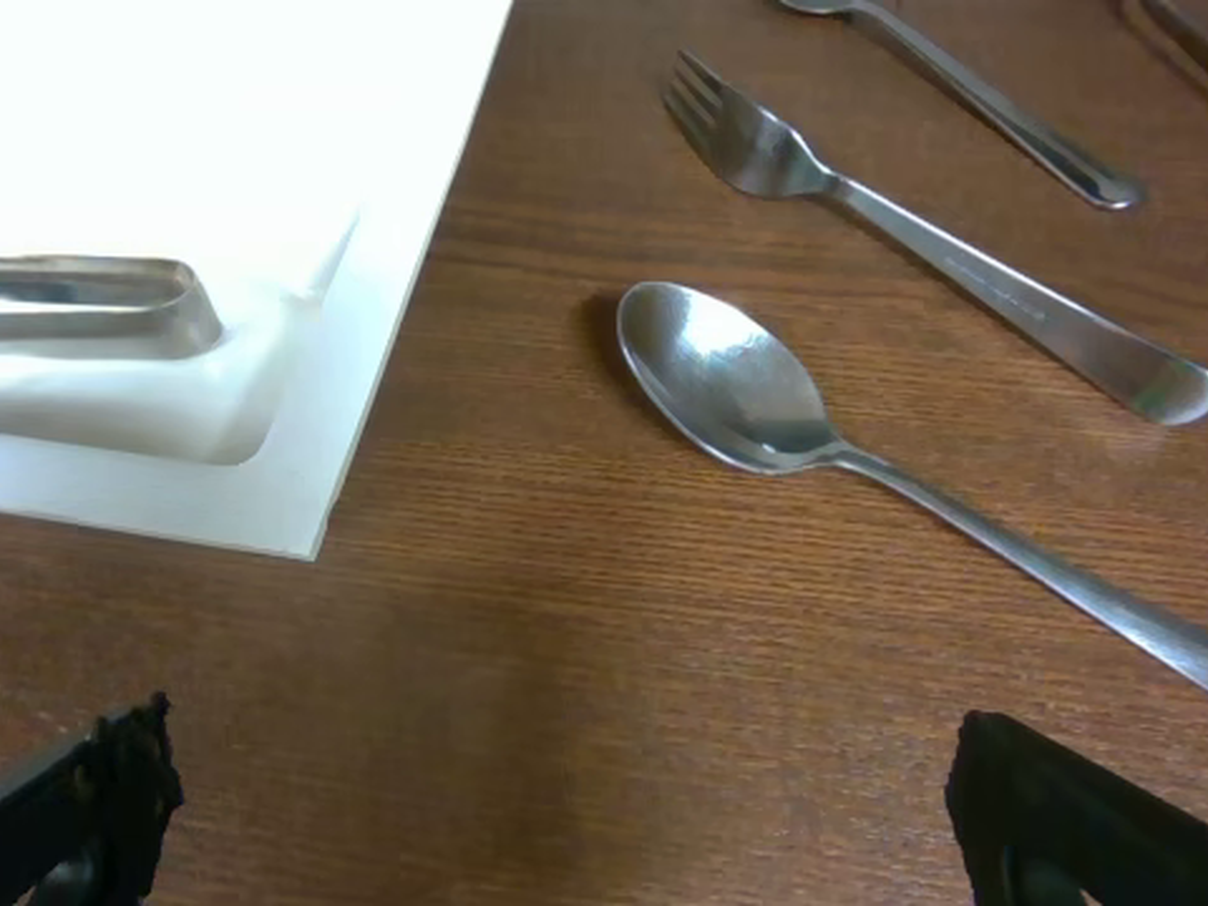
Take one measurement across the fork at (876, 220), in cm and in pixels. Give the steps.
True size ~ 19.6 cm
Edges: (664, 92), (1200, 417)
Size in pixels = sqrt((1200 - 664)**2 + (417 - 92)**2) = 627 px
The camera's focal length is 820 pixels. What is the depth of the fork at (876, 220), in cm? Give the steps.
Depth = focal length * true size / size in pixels = 820 * 19.6 / 627 = 25.6 cm
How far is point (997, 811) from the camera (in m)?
0.08
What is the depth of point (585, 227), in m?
0.26
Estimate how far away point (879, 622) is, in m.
0.19
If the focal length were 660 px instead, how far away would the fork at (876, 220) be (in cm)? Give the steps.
Depth = focal length * true size / size in pixels = 660 * 19.6 / 627 = 20.6 cm
